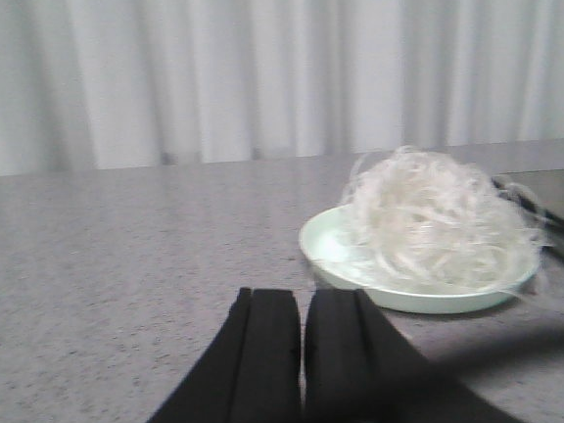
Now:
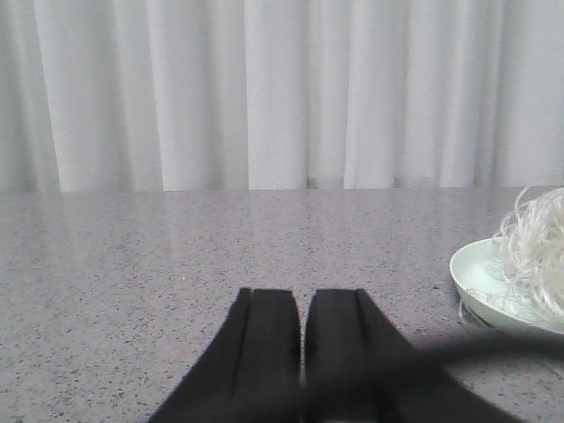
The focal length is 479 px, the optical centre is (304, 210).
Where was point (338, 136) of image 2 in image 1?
[192, 109]
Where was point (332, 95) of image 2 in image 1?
[182, 66]
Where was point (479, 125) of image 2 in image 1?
[328, 96]
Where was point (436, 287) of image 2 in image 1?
[291, 258]
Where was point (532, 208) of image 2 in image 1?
[366, 179]
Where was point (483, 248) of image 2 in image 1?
[332, 216]
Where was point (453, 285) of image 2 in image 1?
[305, 255]
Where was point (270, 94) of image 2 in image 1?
[113, 65]
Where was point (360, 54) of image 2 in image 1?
[207, 24]
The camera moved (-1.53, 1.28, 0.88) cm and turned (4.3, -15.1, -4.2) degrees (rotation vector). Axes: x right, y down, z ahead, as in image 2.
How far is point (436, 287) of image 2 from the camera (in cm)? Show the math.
In image 1: (291, 258)
Lens distortion: small
With the camera's turn undone = (291, 258) rotated by (-4.3, 15.1, 4.2) degrees = (415, 300)
Disparity in x = 415 - 436 = -21 px
Pixels from centre = 415 - 304 = 111 px
Depth = (focal length · move right - pixels from centre · move ahead) / disparity = (479 · (-1.53) - 111 · 0.88) / (-21) = (-732.87 - 97.68) / (-21) = -830.55 / (-21) = 39.5 cm
